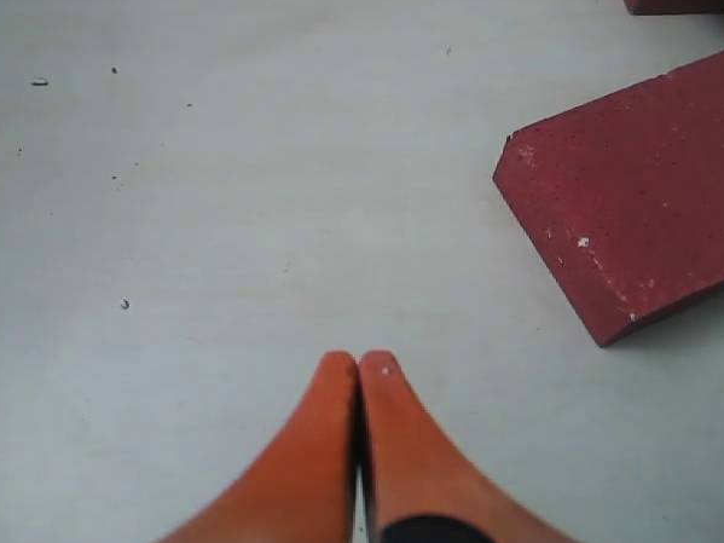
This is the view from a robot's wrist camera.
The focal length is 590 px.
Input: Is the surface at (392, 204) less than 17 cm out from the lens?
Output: No.
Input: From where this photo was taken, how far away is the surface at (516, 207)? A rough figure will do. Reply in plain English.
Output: The camera is separated from the surface at (516, 207) by 36 cm.
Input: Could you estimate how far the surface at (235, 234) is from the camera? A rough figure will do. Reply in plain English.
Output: As far as I can tell, the surface at (235, 234) is 36 cm from the camera.
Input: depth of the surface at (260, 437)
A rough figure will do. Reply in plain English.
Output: The surface at (260, 437) is at a depth of 32 cm.
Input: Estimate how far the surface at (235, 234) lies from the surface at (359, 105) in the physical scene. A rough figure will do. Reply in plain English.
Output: The segment joining the surface at (359, 105) and the surface at (235, 234) has a length of 12 cm.
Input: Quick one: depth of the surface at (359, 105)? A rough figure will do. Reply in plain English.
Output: From where the picture was taken, the surface at (359, 105) is about 40 cm away.
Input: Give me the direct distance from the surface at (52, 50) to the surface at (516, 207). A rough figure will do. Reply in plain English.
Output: From the surface at (52, 50) to the surface at (516, 207) it is 35 cm.
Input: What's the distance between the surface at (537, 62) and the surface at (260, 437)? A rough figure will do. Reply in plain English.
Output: From the surface at (537, 62) to the surface at (260, 437) it is 31 cm.
